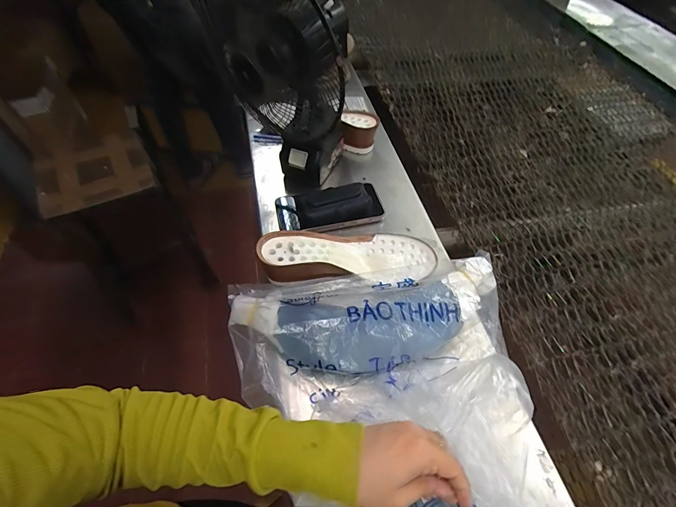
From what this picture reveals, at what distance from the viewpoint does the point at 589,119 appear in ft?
2.529

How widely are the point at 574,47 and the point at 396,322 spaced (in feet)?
3.611

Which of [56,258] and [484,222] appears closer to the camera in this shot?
[484,222]

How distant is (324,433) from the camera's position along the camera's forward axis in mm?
279

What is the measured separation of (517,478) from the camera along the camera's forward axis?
0.302 meters

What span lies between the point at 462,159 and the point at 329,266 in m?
0.407

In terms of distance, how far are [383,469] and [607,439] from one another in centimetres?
30.8

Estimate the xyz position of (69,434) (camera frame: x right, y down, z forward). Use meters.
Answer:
(-0.192, 0.130, 0.247)

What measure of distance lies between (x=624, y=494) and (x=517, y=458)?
0.543 ft

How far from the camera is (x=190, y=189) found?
5.582 ft

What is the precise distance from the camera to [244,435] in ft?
0.914

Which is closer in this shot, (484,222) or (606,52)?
(484,222)

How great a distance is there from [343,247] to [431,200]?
0.709 feet

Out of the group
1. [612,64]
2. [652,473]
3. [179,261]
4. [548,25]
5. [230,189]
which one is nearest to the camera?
[652,473]

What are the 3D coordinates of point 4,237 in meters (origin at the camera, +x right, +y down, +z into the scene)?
(-1.369, -0.065, 1.436)

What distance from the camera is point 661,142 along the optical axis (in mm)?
722

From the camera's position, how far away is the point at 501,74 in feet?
2.897

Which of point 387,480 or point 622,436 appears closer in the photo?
point 387,480

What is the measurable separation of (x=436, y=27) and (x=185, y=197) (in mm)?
1324

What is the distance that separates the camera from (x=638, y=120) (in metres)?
0.772

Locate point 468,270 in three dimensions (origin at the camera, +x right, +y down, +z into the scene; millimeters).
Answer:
(169, 23, 435)

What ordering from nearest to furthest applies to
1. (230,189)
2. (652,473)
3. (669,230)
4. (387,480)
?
(387,480) < (652,473) < (669,230) < (230,189)

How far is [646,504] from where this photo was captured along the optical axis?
0.350 m
